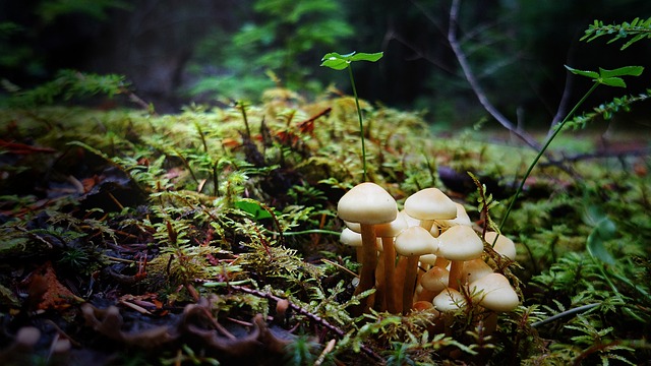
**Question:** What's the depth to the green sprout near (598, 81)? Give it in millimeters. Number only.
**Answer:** 207

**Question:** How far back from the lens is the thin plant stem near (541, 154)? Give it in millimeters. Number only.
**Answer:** 209

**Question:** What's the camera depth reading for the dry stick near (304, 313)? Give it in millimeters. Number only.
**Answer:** 190

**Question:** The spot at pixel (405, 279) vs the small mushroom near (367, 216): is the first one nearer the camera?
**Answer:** nope

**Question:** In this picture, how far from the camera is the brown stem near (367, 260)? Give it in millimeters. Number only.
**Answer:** 220

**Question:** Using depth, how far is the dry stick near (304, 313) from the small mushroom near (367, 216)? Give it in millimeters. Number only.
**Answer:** 50

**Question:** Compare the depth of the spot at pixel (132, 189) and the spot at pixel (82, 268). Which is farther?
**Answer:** spot at pixel (132, 189)

